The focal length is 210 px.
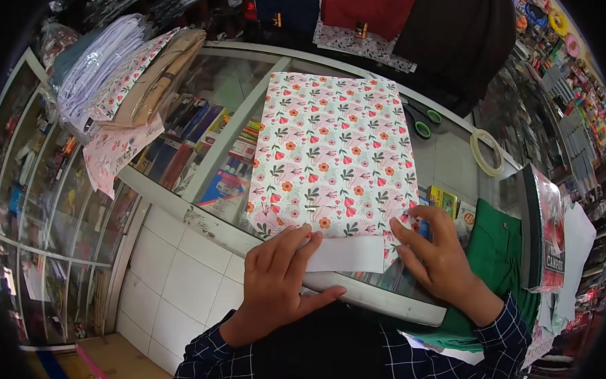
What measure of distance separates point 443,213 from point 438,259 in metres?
0.052

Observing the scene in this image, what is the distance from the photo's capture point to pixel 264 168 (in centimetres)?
26.7

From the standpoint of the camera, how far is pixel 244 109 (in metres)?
0.311

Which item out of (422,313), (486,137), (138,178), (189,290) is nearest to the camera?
(422,313)

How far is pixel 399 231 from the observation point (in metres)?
0.234

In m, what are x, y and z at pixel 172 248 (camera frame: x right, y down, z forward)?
(-0.959, 0.425, 1.278)

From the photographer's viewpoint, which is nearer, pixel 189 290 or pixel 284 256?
pixel 284 256

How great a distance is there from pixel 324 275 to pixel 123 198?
5.338 feet

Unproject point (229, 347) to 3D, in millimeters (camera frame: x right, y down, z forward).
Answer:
(-111, 235, 235)

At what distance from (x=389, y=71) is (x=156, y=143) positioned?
1.745 meters

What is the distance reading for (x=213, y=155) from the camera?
10.99 inches

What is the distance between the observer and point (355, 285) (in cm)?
21.9

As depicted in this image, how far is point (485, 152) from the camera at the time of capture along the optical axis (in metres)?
0.313

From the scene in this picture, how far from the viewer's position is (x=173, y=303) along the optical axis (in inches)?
45.11

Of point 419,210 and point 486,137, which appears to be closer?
point 419,210

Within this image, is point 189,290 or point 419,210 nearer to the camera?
point 419,210

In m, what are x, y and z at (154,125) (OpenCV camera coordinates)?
(-0.266, -0.117, 0.296)

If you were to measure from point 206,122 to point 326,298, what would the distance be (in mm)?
552

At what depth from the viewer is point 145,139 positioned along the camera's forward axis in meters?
0.286

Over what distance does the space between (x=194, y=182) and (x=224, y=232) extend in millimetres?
90

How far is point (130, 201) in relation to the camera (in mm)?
1153

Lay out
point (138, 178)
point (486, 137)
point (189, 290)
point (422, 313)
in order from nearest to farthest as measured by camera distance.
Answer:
point (422, 313)
point (138, 178)
point (486, 137)
point (189, 290)

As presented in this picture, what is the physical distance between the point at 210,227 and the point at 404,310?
265 mm
